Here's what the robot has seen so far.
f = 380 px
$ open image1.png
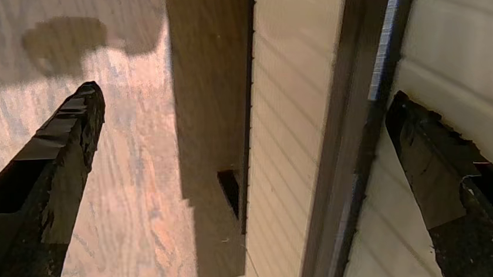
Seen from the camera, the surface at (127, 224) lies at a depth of 49cm.
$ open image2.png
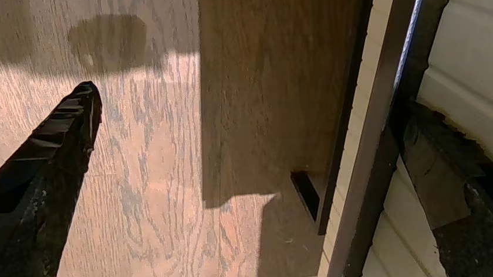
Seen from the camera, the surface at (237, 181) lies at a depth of 50cm.
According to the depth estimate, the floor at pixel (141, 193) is 48cm from the camera.
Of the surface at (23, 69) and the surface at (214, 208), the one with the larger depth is the surface at (214, 208).
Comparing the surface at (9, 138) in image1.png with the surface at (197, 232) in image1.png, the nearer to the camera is the surface at (9, 138) in image1.png.
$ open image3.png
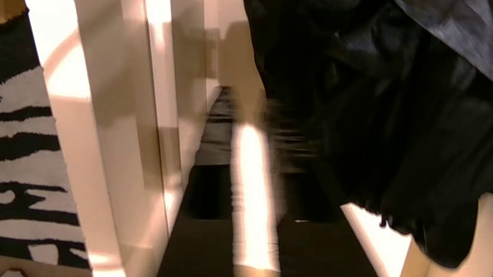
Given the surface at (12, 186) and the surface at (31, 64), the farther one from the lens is the surface at (12, 186).
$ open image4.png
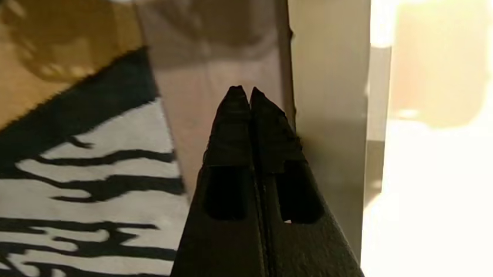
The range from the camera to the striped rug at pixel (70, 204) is 79cm.
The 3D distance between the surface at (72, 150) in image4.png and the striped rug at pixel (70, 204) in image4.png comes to 15cm.
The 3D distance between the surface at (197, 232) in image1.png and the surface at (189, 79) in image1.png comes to 24cm.
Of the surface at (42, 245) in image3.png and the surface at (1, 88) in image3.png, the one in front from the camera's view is the surface at (1, 88) in image3.png.
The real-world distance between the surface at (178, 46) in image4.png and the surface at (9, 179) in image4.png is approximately 54cm.
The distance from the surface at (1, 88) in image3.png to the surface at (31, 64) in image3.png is 9cm.
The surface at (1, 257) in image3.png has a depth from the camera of 88cm.
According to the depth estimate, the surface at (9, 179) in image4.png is 79cm from the camera.
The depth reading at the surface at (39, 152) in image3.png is 69cm.
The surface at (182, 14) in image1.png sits 38cm from the camera.
